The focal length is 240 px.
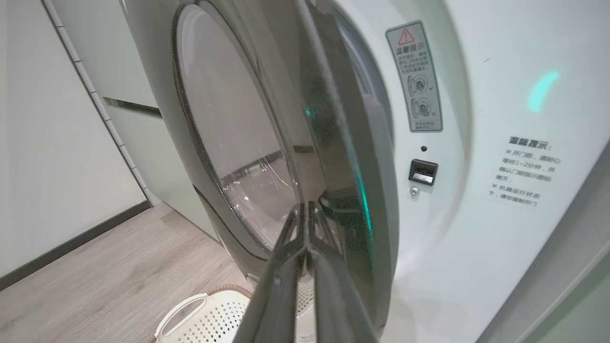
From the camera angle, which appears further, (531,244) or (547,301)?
(547,301)

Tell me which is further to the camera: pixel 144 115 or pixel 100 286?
pixel 100 286

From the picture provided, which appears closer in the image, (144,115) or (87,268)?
(144,115)

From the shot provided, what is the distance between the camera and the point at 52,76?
0.698 meters

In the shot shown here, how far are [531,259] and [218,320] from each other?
579mm

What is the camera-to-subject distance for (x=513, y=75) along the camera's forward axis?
0.130 m

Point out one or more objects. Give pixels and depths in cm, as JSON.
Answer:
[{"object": "white washing machine", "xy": [476, 228], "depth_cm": 18.6}]

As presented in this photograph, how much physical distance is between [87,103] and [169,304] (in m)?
0.753

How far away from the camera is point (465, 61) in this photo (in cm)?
14.1

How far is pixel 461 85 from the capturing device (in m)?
0.152

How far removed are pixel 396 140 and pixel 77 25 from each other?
2.888 ft

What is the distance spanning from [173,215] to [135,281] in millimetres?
329

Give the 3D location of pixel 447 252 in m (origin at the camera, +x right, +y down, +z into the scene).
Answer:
(0.133, 0.074, 0.215)

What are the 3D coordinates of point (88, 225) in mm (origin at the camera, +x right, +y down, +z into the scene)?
(-890, 213, 922)

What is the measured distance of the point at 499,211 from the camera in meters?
0.168

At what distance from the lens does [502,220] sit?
170 mm

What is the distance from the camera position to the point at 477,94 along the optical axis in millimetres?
144

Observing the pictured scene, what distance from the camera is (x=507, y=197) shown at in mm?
161
